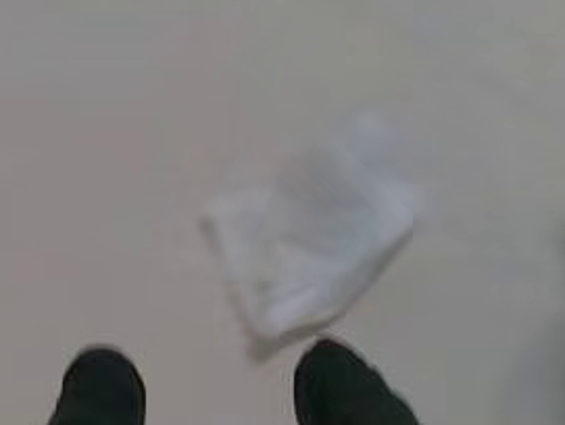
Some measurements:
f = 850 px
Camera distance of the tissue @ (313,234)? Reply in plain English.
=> The z-distance from the camera to the tissue @ (313,234) is 34 cm.
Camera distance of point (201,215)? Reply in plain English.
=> The z-distance from the camera to point (201,215) is 35 cm.
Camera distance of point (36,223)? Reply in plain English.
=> The z-distance from the camera to point (36,223) is 36 cm.
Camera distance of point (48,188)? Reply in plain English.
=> The z-distance from the camera to point (48,188) is 37 cm.
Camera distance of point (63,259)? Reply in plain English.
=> The z-distance from the camera to point (63,259) is 34 cm.
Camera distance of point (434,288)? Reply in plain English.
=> The z-distance from the camera to point (434,288) is 32 cm.
